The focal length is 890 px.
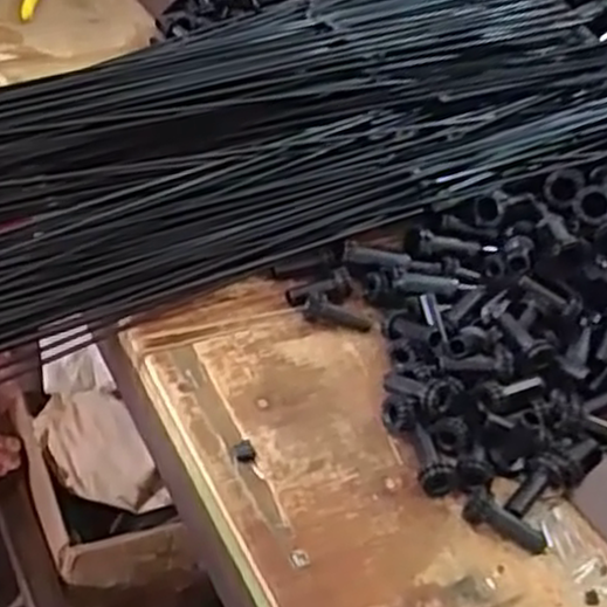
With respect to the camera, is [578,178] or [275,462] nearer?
[275,462]

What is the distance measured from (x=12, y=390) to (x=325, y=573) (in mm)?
720

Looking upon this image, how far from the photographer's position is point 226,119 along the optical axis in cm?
58.1

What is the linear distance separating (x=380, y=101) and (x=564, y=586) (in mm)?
340

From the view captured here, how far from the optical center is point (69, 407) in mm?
989

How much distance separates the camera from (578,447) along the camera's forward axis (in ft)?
1.554

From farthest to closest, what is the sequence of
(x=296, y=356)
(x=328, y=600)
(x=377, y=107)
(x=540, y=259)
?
(x=377, y=107) > (x=540, y=259) > (x=296, y=356) > (x=328, y=600)

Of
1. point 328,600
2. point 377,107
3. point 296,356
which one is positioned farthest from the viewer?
point 377,107

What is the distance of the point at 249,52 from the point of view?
61.9 cm

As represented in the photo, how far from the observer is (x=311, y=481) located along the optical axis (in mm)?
436

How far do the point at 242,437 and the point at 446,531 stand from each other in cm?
10.4

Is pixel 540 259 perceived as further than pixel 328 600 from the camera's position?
Yes

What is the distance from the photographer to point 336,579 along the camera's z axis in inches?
15.86

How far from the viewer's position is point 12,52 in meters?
0.645

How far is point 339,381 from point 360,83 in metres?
0.245

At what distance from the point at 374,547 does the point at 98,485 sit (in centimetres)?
61.0

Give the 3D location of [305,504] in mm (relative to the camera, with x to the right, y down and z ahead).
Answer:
(0, 94, 427)

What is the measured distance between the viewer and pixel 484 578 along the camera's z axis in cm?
42.2

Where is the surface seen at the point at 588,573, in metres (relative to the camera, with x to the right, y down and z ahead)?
(0.129, 0.123, 0.437)

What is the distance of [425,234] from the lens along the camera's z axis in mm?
566

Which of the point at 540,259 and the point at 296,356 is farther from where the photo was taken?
the point at 540,259

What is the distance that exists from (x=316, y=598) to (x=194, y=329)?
161 millimetres

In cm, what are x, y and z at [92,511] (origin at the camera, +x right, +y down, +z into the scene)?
(-23.7, 23.4, 99.5)
